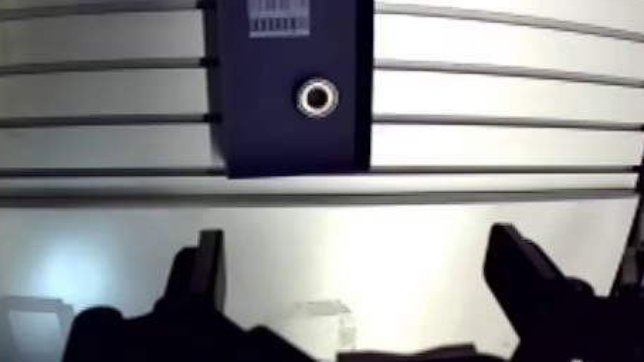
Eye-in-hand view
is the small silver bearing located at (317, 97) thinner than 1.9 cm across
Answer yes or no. No.
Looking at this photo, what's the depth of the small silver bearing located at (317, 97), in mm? 464 mm.
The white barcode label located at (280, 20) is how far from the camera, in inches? 17.3 in.
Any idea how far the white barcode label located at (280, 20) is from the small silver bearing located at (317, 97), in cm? 7.3 cm.
